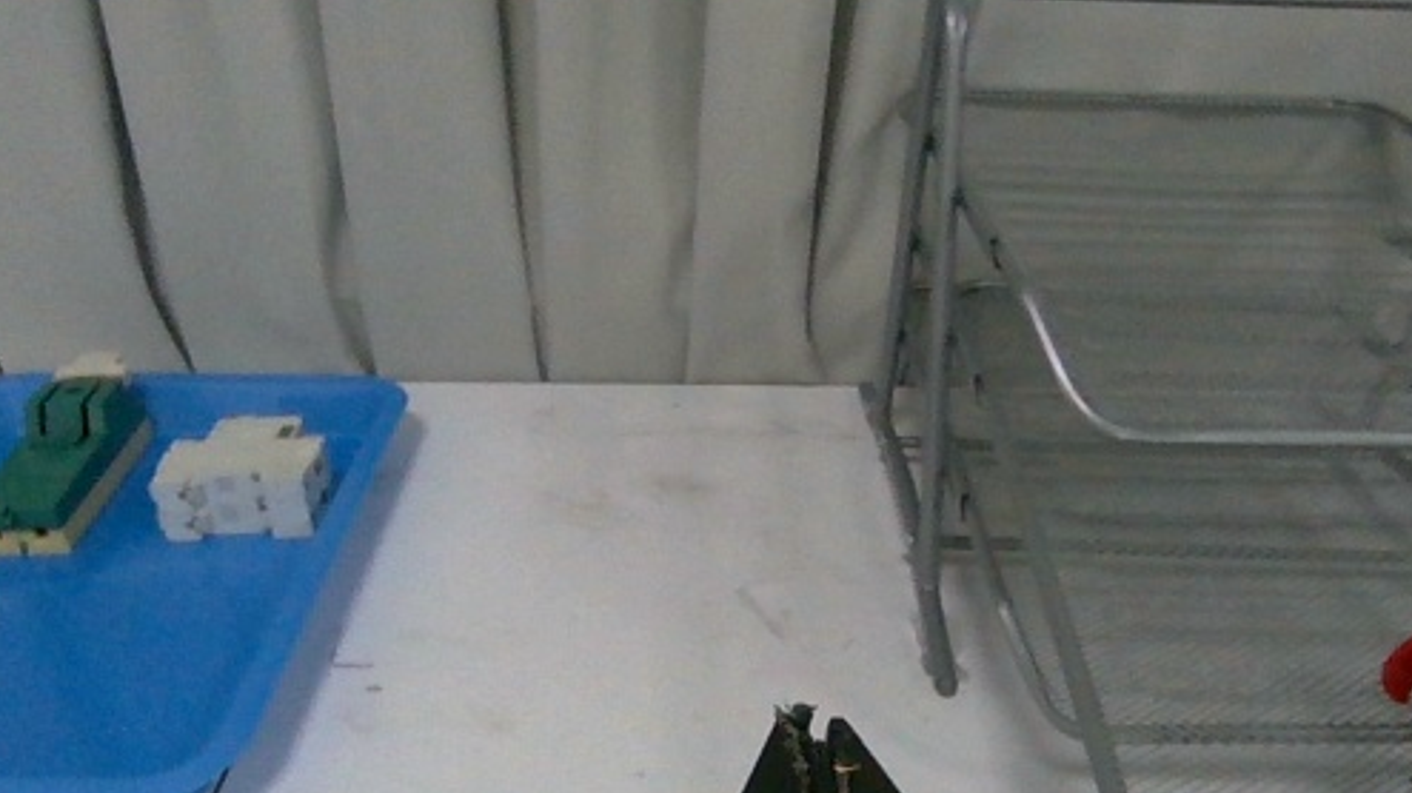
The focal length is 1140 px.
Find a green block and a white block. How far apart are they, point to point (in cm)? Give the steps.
Green block: at (61, 463), depth: about 57.2 cm
White block: at (241, 480), depth: about 55.0 cm
Offset across the image: about 10.1 cm
Depth offset = 57.2 - 55.0 = 2.2 cm
Distance = sqrt(offset across the image^2 + depth offset^2) = sqrt(10.1^2 + 2.2^2) = 10.3 cm
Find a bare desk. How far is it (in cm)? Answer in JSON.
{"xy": [611, 634], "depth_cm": 50.8}
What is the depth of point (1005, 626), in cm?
48.7
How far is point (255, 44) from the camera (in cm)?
58.2
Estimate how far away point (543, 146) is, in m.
0.613
